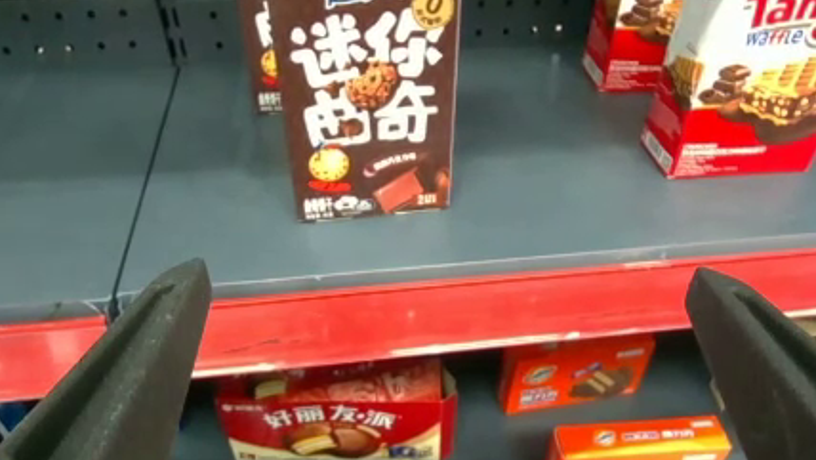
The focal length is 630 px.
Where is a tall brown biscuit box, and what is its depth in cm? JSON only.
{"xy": [363, 8], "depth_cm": 28.7}
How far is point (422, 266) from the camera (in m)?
0.343
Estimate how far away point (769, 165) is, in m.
0.428
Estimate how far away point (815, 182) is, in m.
0.426
